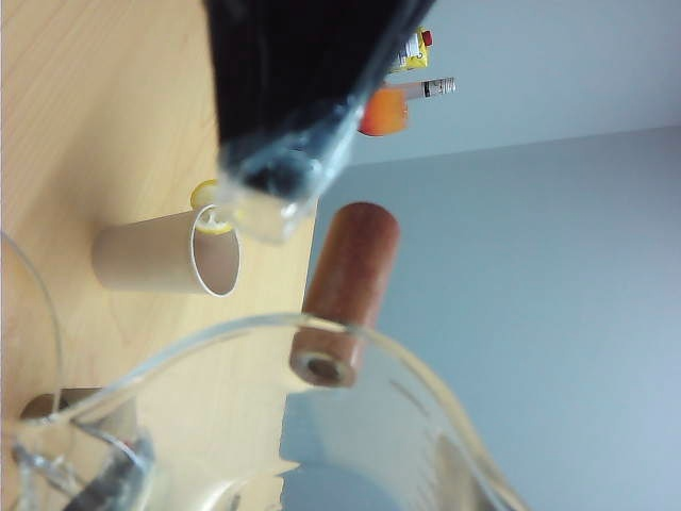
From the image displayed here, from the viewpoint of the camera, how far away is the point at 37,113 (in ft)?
1.109

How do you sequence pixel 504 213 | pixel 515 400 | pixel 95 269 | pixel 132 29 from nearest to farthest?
pixel 95 269 → pixel 132 29 → pixel 515 400 → pixel 504 213

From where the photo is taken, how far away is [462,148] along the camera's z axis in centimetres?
249.0

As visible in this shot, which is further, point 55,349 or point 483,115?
point 483,115

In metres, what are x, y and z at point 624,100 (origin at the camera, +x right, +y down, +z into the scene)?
(1.215, -0.671, 2.129)

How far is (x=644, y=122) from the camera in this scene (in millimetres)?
2187

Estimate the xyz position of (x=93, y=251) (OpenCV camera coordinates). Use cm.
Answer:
(-19.6, -0.2, 37.6)

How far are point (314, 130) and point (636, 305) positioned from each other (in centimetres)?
201.2

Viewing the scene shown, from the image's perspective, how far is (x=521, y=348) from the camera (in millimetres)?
1800

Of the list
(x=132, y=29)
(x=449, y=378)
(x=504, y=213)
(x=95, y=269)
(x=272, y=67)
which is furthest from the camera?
(x=504, y=213)

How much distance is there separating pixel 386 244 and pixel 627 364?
1846 mm

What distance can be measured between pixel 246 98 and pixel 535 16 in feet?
7.198

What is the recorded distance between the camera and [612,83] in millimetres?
2075

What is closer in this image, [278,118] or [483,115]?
[278,118]

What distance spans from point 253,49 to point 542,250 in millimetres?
2128

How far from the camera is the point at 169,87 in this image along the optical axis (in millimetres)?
499

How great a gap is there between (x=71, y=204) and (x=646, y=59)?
226.9 cm

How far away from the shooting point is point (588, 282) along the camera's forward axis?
187.2cm

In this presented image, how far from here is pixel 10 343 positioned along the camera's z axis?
1.000ft

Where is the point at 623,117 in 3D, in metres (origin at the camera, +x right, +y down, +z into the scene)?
(1.247, -0.615, 2.194)

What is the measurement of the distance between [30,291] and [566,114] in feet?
7.755

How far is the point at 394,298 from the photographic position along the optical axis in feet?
6.939

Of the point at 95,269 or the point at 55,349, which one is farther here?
the point at 95,269
